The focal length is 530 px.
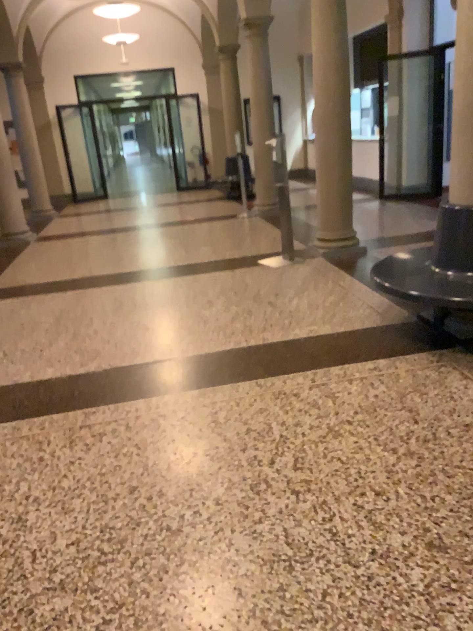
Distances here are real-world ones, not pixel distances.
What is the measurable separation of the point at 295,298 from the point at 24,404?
91.2 inches

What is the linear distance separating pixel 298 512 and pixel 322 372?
1219 mm

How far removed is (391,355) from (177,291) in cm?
232

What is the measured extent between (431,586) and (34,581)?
1.36m

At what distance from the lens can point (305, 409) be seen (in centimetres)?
279

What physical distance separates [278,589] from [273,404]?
120 centimetres

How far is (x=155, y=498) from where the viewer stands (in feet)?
7.31

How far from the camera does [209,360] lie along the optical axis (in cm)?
349

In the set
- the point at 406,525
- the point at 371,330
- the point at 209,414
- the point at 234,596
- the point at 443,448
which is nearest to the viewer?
the point at 234,596

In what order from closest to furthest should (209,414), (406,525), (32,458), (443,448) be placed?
(406,525) < (443,448) < (32,458) < (209,414)

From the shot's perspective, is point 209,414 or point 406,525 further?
point 209,414

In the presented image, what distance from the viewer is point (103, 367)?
3.53 metres

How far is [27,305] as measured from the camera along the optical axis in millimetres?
4918

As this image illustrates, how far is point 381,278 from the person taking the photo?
3.52 metres

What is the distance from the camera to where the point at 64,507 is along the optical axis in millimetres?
2217

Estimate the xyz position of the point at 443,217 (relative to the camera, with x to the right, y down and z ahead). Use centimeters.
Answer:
(136, -60, 345)

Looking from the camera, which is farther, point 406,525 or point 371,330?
point 371,330

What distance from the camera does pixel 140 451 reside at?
257cm

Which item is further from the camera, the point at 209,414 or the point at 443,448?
the point at 209,414

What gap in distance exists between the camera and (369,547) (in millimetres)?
1872

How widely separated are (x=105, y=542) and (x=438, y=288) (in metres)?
2.33

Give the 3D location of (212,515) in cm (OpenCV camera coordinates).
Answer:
(-9, 82, 210)

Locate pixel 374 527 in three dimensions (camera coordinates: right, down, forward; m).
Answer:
(0.52, 0.81, 1.96)
